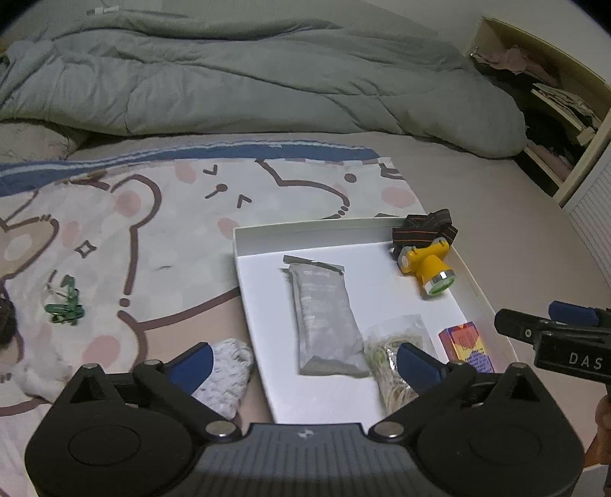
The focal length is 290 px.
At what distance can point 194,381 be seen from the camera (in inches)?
4.54

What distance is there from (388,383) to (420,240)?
19.9cm

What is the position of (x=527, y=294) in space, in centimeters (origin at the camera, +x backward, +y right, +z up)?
(-45.8, 46.1, -3.3)

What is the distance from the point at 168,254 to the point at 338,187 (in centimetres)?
31.2

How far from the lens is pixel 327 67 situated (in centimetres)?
57.3

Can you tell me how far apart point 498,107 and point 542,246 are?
59.3 cm

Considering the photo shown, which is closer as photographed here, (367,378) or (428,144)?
(367,378)

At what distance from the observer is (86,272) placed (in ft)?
0.96

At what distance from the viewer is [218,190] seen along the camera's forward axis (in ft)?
1.31

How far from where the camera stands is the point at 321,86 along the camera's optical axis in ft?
1.86

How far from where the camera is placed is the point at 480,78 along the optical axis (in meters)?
0.82

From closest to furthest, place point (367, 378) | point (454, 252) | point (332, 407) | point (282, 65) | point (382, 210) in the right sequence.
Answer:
point (332, 407), point (367, 378), point (454, 252), point (382, 210), point (282, 65)

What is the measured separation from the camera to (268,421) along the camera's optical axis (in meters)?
0.25

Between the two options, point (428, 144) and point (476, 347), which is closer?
point (476, 347)

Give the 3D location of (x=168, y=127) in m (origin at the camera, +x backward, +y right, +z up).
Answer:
(-0.494, -0.289, 0.322)

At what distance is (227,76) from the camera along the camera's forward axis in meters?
0.51

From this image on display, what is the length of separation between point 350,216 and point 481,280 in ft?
0.88

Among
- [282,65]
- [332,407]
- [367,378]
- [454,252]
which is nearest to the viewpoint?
[332,407]

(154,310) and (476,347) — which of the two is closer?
(154,310)

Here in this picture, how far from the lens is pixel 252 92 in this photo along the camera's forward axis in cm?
52.6

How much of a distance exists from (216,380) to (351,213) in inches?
13.43

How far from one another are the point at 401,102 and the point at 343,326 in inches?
26.40

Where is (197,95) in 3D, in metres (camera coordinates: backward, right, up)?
(-0.484, -0.227, 0.390)
